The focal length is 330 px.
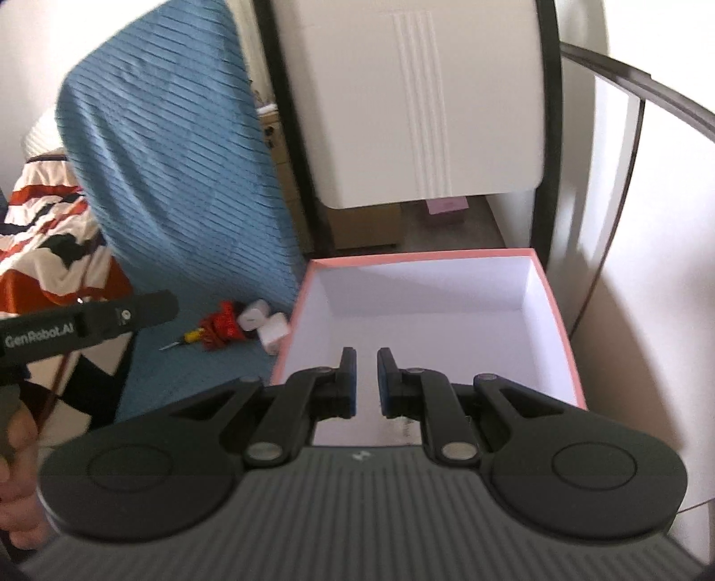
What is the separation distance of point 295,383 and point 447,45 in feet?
1.035

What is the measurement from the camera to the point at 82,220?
514 mm

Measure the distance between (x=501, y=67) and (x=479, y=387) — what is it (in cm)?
31.7

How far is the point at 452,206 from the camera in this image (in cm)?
108.0

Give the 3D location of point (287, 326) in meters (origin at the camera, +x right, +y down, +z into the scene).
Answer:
(-0.109, 0.071, 0.483)

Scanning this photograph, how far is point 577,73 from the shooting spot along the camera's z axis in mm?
297

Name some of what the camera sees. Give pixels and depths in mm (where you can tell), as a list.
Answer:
- screwdriver (190, 338): 517 mm
- patterned blanket (45, 246)
- chargers (275, 332): 478 mm
- toy (219, 329): 485 mm

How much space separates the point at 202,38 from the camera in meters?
0.233

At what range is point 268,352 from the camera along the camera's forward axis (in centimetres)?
47.6

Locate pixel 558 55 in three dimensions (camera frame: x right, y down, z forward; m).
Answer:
(0.202, -0.228, 0.237)

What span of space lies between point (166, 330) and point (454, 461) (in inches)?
24.03

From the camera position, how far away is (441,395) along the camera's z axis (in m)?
0.079

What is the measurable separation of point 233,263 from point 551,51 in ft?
1.540

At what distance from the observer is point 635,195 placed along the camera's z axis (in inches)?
11.05

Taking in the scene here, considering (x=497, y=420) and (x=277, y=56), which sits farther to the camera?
(x=277, y=56)

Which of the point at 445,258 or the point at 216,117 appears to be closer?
the point at 216,117

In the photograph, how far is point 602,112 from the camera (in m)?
0.287

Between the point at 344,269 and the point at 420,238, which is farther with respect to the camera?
the point at 420,238
